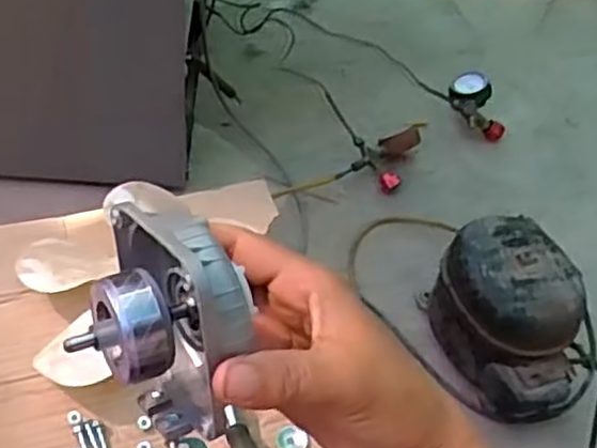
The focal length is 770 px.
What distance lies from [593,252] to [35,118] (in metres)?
0.865

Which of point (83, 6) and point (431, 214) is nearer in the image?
point (83, 6)

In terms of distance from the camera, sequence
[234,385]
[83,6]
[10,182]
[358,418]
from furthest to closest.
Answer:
[10,182]
[83,6]
[358,418]
[234,385]

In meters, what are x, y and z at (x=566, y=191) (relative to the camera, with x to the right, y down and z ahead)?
(0.425, -0.050, 1.298)

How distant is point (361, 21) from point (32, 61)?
2.116 feet

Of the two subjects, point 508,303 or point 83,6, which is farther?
point 83,6

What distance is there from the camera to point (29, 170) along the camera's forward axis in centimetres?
118.0

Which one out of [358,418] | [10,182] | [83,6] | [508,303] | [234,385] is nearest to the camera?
[234,385]

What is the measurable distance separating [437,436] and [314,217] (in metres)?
0.868

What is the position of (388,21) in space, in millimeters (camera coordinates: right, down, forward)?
(163, -372, 1475)

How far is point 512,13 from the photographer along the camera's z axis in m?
1.452

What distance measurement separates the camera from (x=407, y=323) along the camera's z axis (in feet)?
3.579

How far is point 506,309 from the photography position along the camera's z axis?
0.912m

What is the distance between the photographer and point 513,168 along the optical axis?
1253mm

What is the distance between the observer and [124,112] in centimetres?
112.9

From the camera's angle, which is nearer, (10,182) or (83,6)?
(83,6)

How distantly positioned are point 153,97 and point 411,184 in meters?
0.421

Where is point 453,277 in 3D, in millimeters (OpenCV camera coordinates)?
(188, 66, 978)

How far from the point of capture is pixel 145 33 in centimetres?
108.3

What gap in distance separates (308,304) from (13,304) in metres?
0.302

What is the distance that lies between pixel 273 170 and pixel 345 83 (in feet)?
0.699

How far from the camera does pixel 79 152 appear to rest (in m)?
1.156

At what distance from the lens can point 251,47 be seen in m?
1.392
